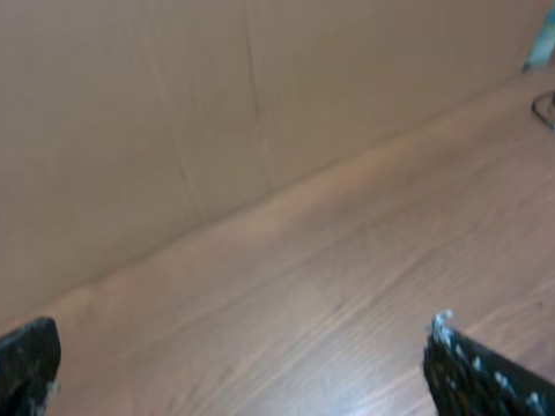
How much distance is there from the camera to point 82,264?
0.596 m

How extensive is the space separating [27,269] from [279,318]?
0.394 metres

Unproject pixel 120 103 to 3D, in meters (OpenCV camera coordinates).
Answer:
(-0.205, -0.137, 0.476)

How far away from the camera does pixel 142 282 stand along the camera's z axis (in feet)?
2.016

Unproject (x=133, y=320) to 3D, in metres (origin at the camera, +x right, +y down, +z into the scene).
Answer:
(-0.225, 0.176, 0.569)

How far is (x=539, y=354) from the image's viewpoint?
1.606ft

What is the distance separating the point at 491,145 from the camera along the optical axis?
755 millimetres

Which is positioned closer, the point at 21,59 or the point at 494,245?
the point at 21,59

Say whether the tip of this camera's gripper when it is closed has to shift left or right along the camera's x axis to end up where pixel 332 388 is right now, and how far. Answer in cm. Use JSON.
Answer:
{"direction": "right", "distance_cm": 7.7}

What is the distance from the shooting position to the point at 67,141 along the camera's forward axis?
1.536 feet

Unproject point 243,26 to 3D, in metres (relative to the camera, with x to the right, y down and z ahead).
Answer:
(-0.046, -0.244, 0.500)

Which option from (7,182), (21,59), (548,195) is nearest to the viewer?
(21,59)

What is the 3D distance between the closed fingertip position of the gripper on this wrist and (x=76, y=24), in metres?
0.441

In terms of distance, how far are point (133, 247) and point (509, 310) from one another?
57.4cm

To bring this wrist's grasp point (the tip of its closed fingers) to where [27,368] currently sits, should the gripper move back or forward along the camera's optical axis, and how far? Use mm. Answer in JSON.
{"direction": "back", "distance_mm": 18}

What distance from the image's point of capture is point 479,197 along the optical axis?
67.0 cm

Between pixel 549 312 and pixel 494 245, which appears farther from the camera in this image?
pixel 494 245

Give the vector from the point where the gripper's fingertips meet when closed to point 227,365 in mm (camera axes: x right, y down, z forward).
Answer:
(-61, 183, 415)

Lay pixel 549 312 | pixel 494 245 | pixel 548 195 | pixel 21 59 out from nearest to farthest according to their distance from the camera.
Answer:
pixel 21 59, pixel 549 312, pixel 494 245, pixel 548 195

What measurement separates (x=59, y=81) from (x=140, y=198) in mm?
211

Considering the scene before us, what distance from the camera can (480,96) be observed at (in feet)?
2.843

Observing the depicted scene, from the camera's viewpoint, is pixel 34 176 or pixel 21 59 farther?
pixel 34 176

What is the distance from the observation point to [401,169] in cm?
73.6

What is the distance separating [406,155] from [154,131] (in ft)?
1.602

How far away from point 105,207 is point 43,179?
0.100 meters

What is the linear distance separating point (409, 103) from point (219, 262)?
1.629ft

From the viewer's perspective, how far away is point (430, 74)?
0.757 m
